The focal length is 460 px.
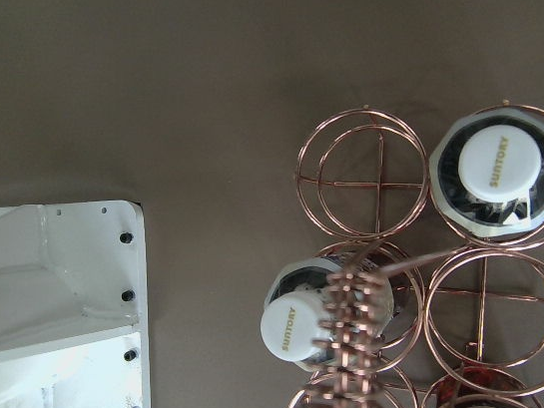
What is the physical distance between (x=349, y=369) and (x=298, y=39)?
0.32m

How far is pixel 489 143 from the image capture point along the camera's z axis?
23.6 centimetres

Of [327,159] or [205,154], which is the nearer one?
[327,159]

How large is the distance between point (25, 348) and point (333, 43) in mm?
390

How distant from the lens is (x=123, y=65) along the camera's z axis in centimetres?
51.4

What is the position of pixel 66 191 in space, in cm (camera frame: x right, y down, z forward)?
(-23.6, -1.5, 53.8)

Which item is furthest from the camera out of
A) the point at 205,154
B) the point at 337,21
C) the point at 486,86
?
the point at 205,154

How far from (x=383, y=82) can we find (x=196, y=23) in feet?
0.67

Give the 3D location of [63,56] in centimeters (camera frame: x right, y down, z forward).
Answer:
(-24.0, -17.0, 54.3)

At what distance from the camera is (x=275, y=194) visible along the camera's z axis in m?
0.45

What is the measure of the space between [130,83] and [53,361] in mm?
306

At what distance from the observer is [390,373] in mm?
412

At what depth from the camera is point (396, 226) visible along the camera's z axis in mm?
406

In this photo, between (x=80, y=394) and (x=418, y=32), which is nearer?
(x=418, y=32)

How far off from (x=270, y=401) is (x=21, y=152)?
1.336ft

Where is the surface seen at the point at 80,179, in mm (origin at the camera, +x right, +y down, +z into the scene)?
(-217, -28, 532)

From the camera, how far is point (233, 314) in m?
0.47

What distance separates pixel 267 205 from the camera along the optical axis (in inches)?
17.92

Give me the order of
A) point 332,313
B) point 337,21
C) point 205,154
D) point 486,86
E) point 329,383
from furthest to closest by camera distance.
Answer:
point 205,154, point 337,21, point 486,86, point 329,383, point 332,313

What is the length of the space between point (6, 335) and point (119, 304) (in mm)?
113

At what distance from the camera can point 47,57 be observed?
0.55 meters

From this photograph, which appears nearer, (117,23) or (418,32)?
(418,32)

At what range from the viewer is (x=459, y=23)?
0.40 meters
